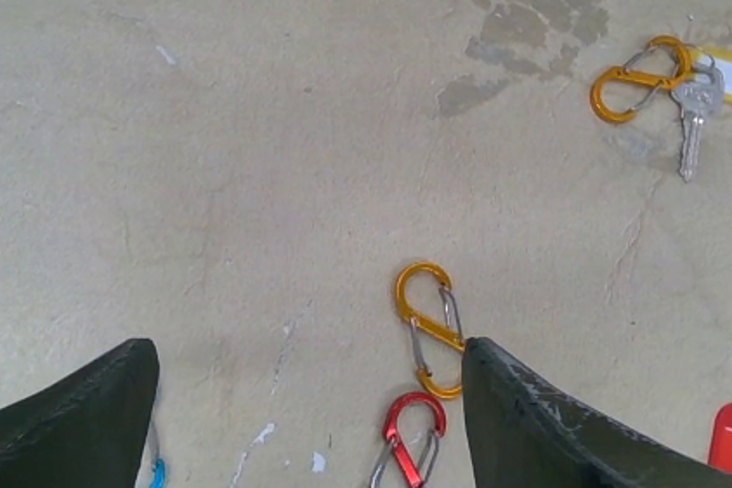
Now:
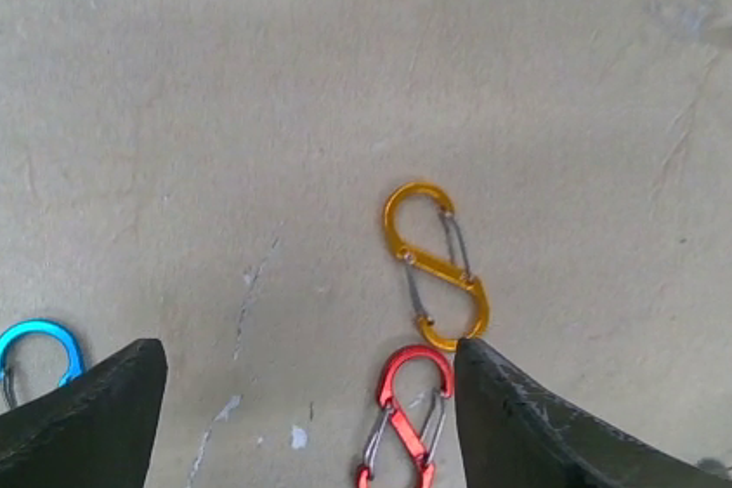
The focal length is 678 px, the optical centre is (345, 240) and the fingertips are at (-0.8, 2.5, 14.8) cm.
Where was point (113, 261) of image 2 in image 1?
[183, 308]
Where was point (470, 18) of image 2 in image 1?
[469, 139]
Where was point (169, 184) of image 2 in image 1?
[231, 252]
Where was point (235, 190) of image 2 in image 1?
[281, 259]
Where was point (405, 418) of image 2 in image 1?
[406, 451]
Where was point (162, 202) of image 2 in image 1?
[224, 265]
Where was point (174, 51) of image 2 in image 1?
[242, 151]
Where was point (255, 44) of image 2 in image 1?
[304, 149]
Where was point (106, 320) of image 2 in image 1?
[174, 355]
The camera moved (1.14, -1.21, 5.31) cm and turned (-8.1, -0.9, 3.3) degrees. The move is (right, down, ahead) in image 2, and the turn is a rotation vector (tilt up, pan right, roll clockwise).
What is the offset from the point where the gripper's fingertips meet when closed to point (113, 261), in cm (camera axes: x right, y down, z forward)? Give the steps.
Same point in image 1: (183, 308)
Lens distortion: small
With the camera's turn undone = (183, 308) rotated by (8.1, 0.9, -3.3) degrees = (196, 221)
Shift in x = 196 − 113 = 83 px
Pixels from centre = 196 − 345 = -149 px
Depth = (focal length × move right − pixels from centre × move ahead) ÷ shift = (678 × 1.14 − (-149) × 5.31) ÷ 83 = (772.92 − (-791.19)) ÷ 83 = 1564.11 ÷ 83 = 18.8 cm
Right of the camera = (x − centre x) × depth ÷ focal length = (113 − 345) × 18.8 ÷ 678 = -6.4 cm
Down from the camera = (y − centre y) × depth ÷ focal length = (261 − 240) × 18.8 ÷ 678 = 0.6 cm
From the fingertips = (right, down, depth) − fingertips = (-6.4, 0.6, 18.8) − (-0.8, 2.5, 14.8) = (-5.6, -1.9, 4.0) cm
Between the fingers? no
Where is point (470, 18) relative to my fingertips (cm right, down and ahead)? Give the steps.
Same point in image 1: (469, 139)
Lens distortion: small, but the point shifts too little to triangulate reliably
Estimated depth ≈ 20.7 cm
Right of the camera = (x − centre x) × depth ÷ focal length = (470 − 345) × 20.7 ÷ 678 = 3.8 cm
Down from the camera = (y − centre y) × depth ÷ focal length = (18 − 240) × 20.7 ÷ 678 = -6.8 cm
From the fingertips = (right, down, depth) − fingertips = (3.8, -6.8, 20.7) − (-0.8, 2.5, 14.8) = (4.6, -9.3, 5.9) cm
Between the fingers? no
